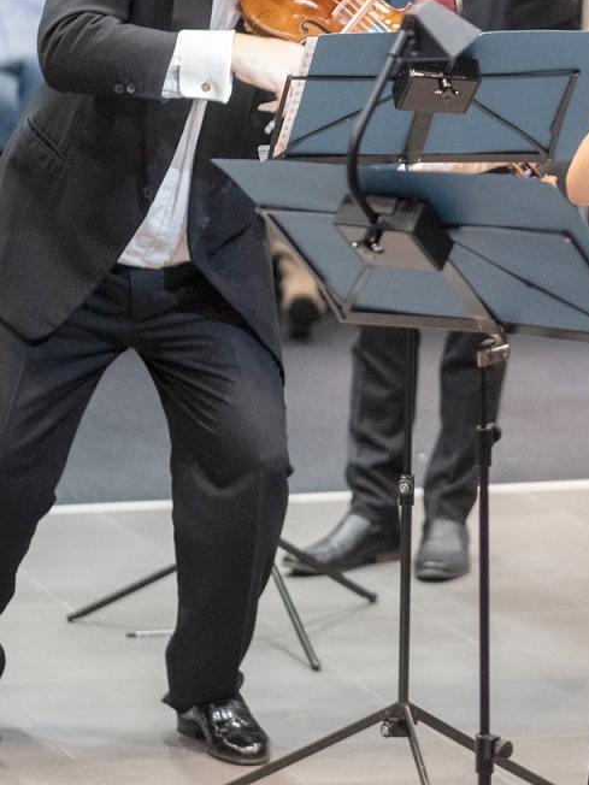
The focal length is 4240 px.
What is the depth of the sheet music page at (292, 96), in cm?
528.9
